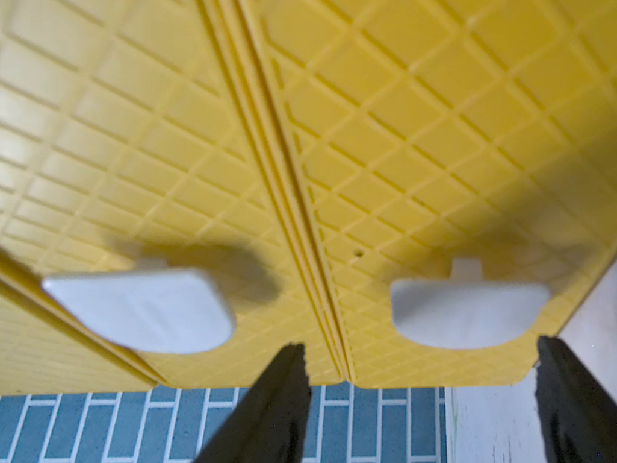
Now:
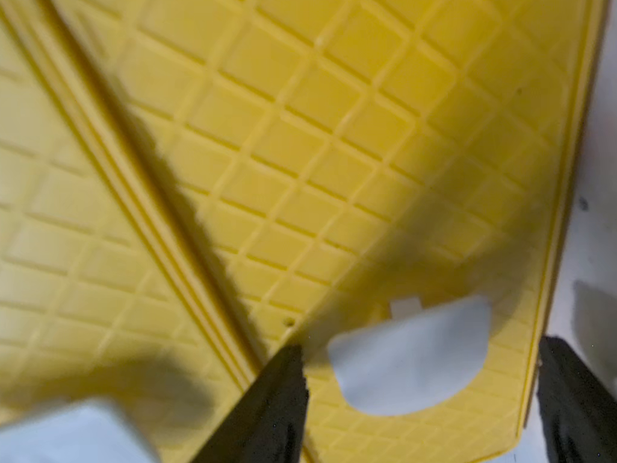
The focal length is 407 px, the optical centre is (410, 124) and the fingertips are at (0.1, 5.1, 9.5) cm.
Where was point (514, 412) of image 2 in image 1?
[530, 361]
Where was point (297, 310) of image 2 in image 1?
[368, 246]
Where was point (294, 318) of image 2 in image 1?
[364, 251]
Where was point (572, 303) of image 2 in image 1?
out of view
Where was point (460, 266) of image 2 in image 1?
[529, 244]
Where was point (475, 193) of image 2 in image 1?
[570, 187]
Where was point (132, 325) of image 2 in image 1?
[231, 220]
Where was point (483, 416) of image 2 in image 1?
[500, 358]
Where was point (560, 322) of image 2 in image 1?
[602, 300]
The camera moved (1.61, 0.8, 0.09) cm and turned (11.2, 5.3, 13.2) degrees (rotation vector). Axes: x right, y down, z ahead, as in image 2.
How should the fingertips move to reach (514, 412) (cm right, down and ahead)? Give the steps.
Same point in image 1: (530, 361)
Lens distortion: small, but non-square pixels can throw off triangulation
Estimated depth ≈ 13.0 cm
Right of the camera ≈ 3.3 cm
Down from the camera ≈ 8.6 cm
From the fingertips = (right, down, depth) - fingertips = (3.3, 8.6, 13.0) - (0.1, 5.1, 9.5) = (3.2, 3.5, 3.5) cm
Would closing now pinch that exact spot? no
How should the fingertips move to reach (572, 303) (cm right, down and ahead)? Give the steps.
Same point in image 1: out of view, so can't triangulate
Estimated depth ≈ 9.8 cm
Right of the camera ≈ 3.9 cm
Down from the camera ≈ 4.0 cm
From the fingertips = (right, down, depth) - fingertips = (3.9, 4.0, 9.8) - (0.1, 5.1, 9.5) = (3.8, -1.1, 0.3) cm
Would closing now pinch that exact spot? maybe
